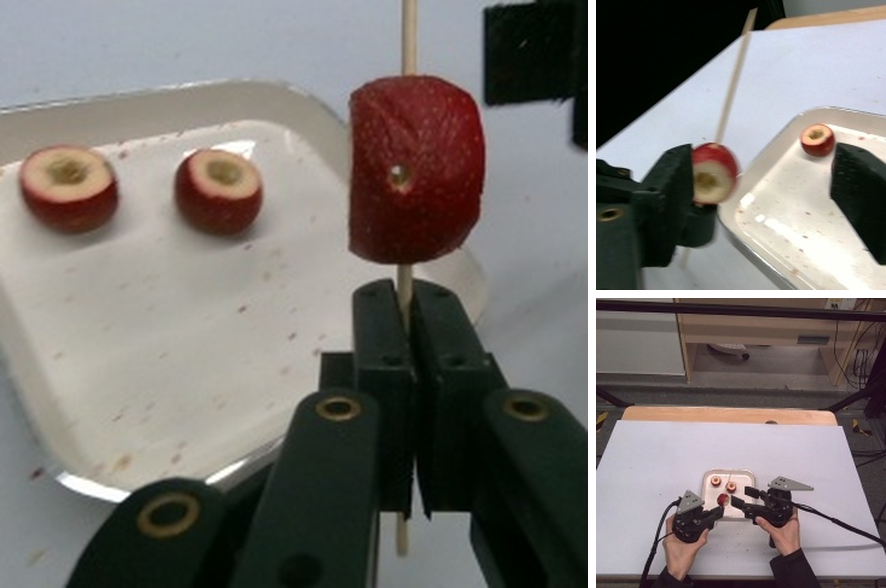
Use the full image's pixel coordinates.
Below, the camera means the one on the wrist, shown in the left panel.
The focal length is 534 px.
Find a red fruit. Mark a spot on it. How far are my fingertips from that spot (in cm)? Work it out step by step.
Where the fingertips would meet: at (391, 329), depth ≈ 11.4 cm
Red fruit: at (417, 170), depth ≈ 7.8 cm
Ahead = object depth - fingertip depth = 7.8 - 11.4 = -3.6 cm
Right of the fingertips ≈ 0.1 cm
Down from the fingertips ≈ -2.6 cm
Straight-line distance = √(ahead² + right² + down²) = √((-3.6)² + 0.1² + (-2.6)²) = 4.4 cm
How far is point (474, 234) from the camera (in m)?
0.239
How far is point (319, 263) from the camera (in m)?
0.198
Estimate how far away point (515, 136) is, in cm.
30.6
